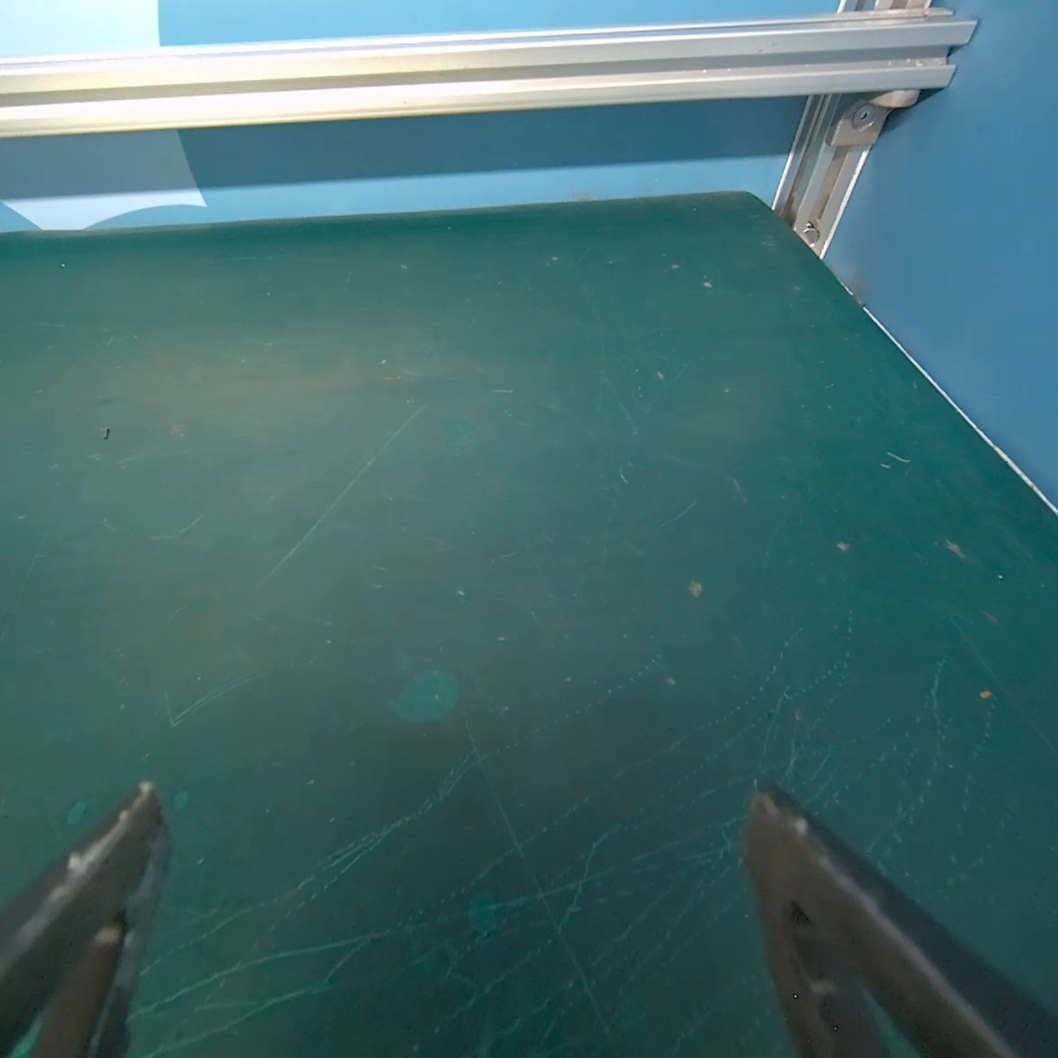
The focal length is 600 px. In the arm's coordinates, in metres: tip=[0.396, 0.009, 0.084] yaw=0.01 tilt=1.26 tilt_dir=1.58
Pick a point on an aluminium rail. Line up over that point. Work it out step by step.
Aluminium rail: pixel (236, 74)
Going straight down, the gripper lands at: (448, 958)
Offset right in the image ~ -0.118 m
Offset up in the image ~ 0.365 m
Image right, in the arm's axes = (cos(yaw), sin(yaw)) = (cos(0.01), sin(0.01)) = (1.000, 0.010)
Image up, in the arm's axes = (-sin(yaw), cos(yaw)) = (-0.010, 1.000)
Move = offset right * image right + offset up * image up = -0.118 * (1.000, 0.010) + 0.365 * (-0.010, 1.000) = (-0.122, 0.364) m
Target = tip + move = (0.396, 0.009) + (-0.122, 0.364) = (0.274, 0.373) m
Distance to move = sqrt((-0.122)**2 + 0.364**2) = 0.384 m
Already lined up (within 0.02 m)? 0.384 >= 0.02, so no
